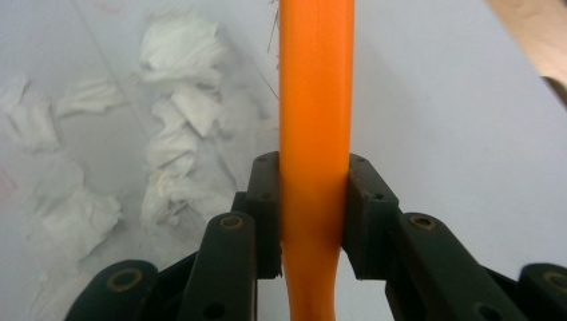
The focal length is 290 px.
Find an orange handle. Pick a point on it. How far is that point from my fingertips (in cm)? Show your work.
Where the fingertips would meet: at (305, 182), depth: about 11.2 cm
Orange handle: at (317, 20), depth: about 8.0 cm
Forward = object depth - fingertip depth = 8.0 - 11.2 = -3.2 cm
Right of the fingertips: about 0.1 cm
Down from the fingertips: about -4.7 cm
Straight-line distance = sqrt(forward^2 + right^2 + down^2) = sqrt((-3.2)^2 + 0.1^2 + (-4.7)^2) = 5.7 cm
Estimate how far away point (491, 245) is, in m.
0.209
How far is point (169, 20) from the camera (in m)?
0.216
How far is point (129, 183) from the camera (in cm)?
19.1
